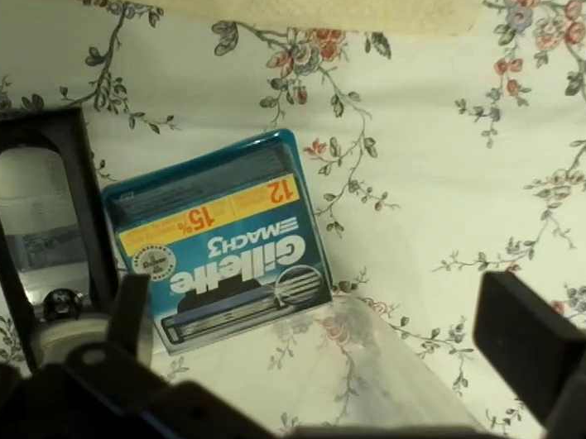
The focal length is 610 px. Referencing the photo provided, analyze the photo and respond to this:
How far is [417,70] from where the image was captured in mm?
300

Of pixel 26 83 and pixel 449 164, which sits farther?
pixel 449 164

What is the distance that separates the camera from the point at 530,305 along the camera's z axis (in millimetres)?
146

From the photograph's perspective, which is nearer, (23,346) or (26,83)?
(26,83)

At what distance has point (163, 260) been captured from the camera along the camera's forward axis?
30.5cm

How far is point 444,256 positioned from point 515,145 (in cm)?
6.8

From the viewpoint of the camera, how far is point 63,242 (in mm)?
289

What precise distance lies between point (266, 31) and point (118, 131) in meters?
0.084

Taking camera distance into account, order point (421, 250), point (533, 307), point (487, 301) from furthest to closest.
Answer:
point (421, 250), point (487, 301), point (533, 307)

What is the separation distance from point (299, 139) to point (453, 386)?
0.615 feet

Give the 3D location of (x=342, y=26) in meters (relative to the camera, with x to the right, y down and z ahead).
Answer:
(0.021, -0.087, 0.281)

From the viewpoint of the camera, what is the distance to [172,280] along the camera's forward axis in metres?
0.311

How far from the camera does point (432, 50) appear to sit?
29.6cm

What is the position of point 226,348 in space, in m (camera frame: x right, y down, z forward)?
(-0.039, 0.076, 0.353)

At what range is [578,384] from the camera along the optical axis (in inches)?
4.14

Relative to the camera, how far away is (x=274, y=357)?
36.3 cm

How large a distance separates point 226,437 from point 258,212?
224 millimetres
